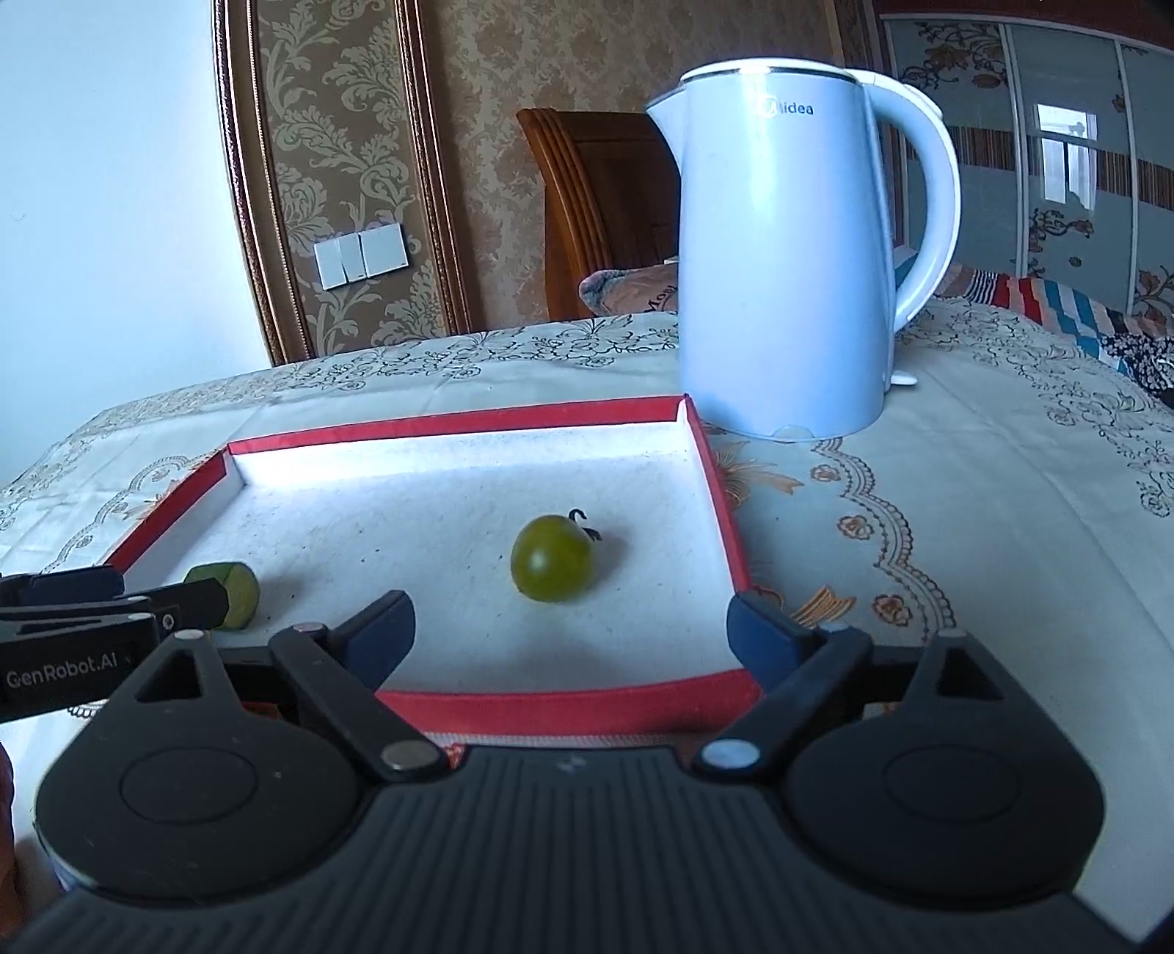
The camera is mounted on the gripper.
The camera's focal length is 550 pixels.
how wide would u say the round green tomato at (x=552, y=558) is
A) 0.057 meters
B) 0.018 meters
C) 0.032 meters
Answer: C) 0.032 meters
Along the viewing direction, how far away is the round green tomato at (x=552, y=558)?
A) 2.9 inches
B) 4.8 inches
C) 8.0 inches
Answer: C) 8.0 inches
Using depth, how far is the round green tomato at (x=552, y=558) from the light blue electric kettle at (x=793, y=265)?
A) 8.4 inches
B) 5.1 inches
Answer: A) 8.4 inches
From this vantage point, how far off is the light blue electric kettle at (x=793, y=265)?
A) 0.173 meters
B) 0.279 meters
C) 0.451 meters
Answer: B) 0.279 meters
